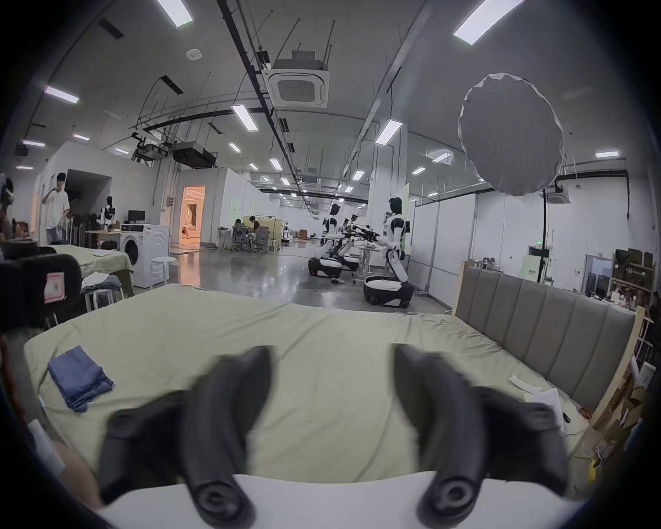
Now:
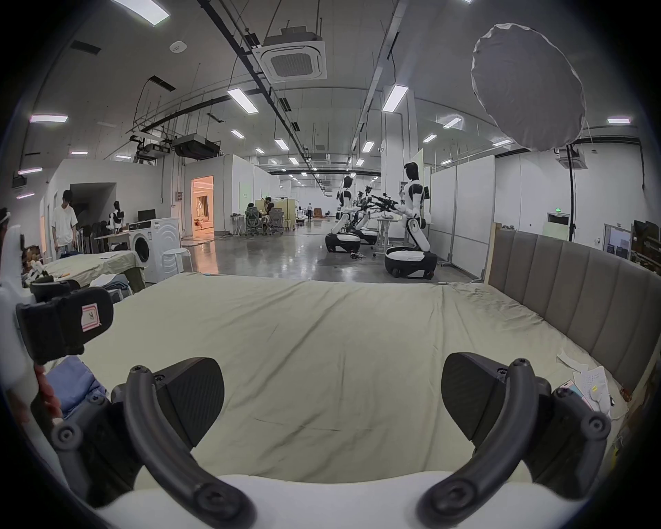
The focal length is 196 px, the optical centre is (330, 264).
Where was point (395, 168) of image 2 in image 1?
[382, 199]
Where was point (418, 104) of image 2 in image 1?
[410, 137]
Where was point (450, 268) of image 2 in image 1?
[426, 298]
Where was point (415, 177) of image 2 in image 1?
[398, 211]
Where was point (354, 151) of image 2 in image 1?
[344, 177]
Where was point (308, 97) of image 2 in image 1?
[307, 120]
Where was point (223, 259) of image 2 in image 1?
[207, 272]
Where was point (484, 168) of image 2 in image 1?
[465, 205]
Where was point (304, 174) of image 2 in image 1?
[293, 194]
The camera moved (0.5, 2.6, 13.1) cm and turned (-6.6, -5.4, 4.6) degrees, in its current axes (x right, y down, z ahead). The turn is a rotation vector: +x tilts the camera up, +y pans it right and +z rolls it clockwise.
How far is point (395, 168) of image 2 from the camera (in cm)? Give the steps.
In image 1: (382, 199)
Lens distortion: too large to triangulate
Depth ≈ 555.9 cm
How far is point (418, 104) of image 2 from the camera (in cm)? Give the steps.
In image 1: (410, 137)
Lens distortion: too large to triangulate
Depth ≈ 505.9 cm
